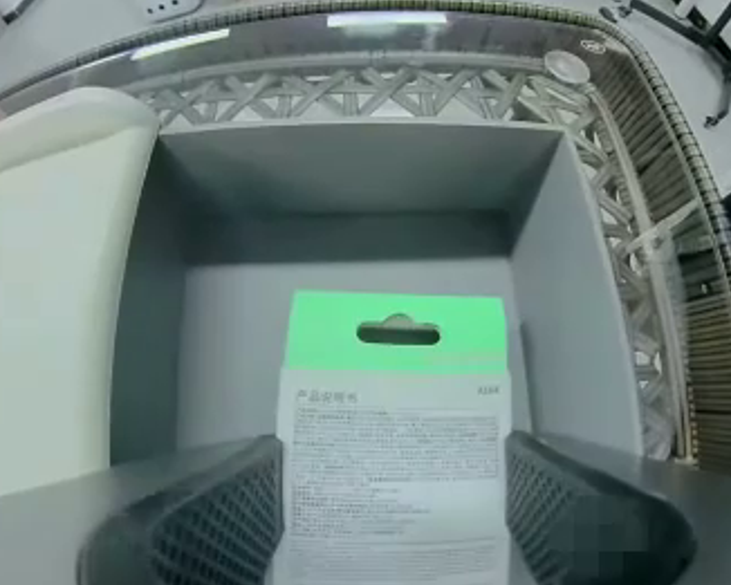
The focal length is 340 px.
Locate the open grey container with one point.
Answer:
(350, 191)

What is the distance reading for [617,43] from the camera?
19.1 centimetres

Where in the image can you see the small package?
(393,377)

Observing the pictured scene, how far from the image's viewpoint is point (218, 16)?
0.687 ft

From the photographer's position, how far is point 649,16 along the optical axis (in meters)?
1.01

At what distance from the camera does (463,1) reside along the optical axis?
0.20 m

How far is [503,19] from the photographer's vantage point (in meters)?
0.20
